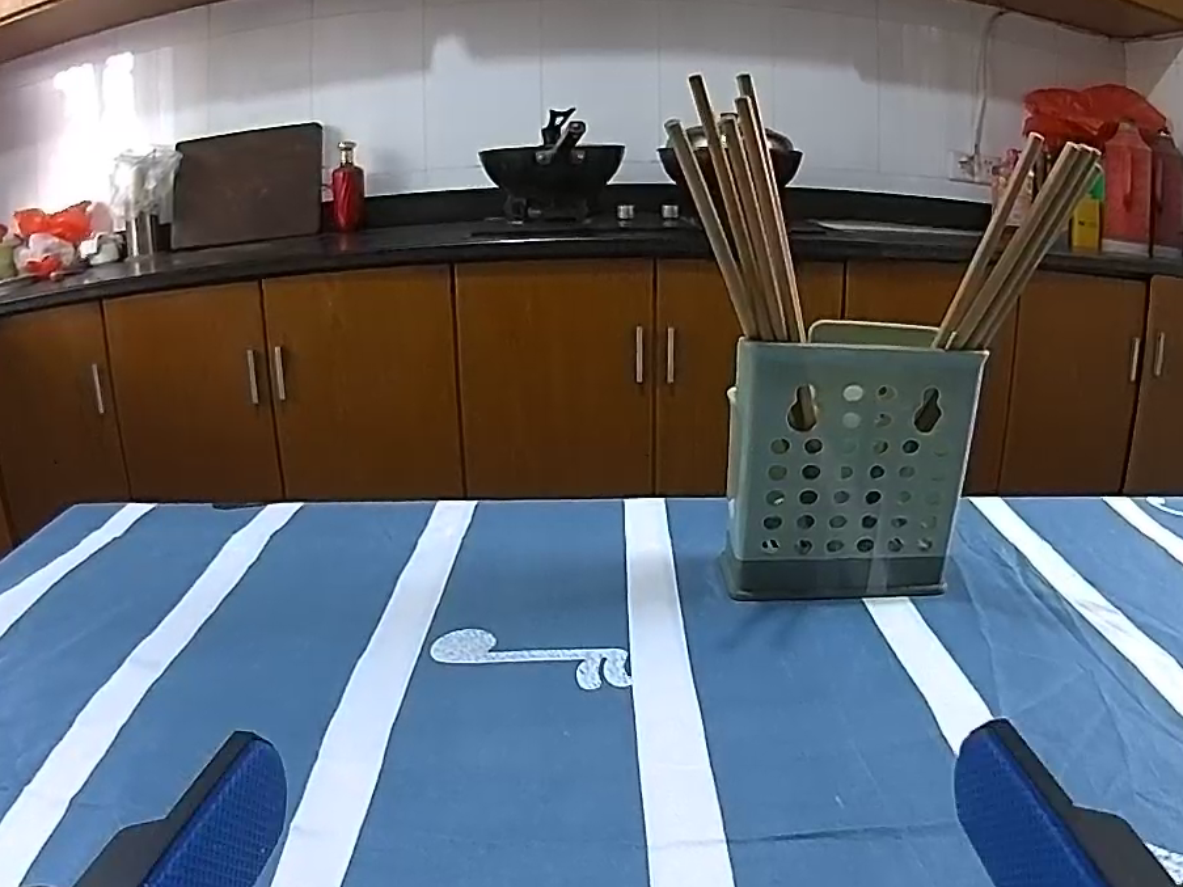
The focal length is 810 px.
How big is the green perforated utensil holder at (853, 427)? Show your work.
Actual size ≈ 15.9 cm
Edge pixels: (844, 597), (863, 322)
Size in pixels = √((863 - 844)² + (597 - 322)²) = 276 px
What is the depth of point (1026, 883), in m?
0.086
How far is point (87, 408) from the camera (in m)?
1.466
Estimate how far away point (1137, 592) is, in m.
0.442
